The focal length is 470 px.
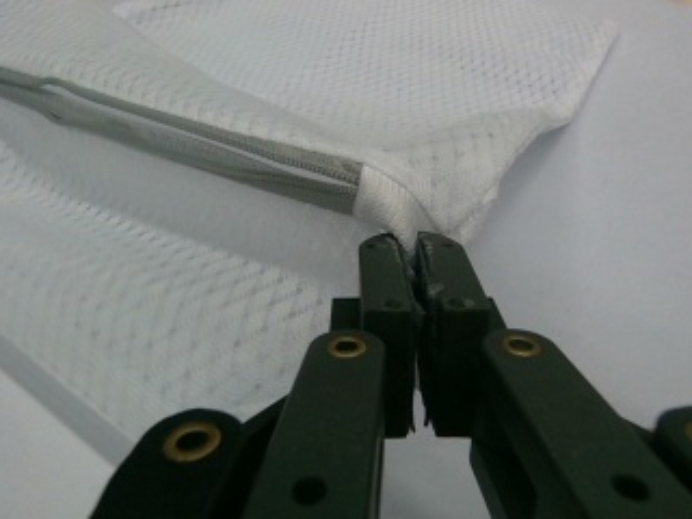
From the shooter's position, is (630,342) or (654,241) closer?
(630,342)

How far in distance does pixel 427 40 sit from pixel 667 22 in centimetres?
16.3

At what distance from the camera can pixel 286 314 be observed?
0.157m

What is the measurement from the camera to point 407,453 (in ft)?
0.448

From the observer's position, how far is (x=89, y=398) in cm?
14.4

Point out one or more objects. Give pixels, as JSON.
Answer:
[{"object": "grey zipper", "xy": [193, 135]}]

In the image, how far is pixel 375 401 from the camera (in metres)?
0.059

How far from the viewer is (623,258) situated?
0.579 ft

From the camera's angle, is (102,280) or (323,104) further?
(323,104)

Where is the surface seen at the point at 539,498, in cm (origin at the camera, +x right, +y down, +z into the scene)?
(2.2, 2.7, 5.1)

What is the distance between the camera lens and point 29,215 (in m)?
0.203

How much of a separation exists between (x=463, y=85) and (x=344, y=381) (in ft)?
0.779

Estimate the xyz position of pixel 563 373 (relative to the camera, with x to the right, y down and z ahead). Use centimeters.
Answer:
(3.0, 1.6, 6.3)

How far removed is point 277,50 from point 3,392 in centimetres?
23.4

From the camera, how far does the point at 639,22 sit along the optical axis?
0.978 ft

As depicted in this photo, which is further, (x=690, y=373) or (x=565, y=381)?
(x=690, y=373)

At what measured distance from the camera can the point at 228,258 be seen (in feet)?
0.574

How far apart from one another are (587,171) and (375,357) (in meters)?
0.186
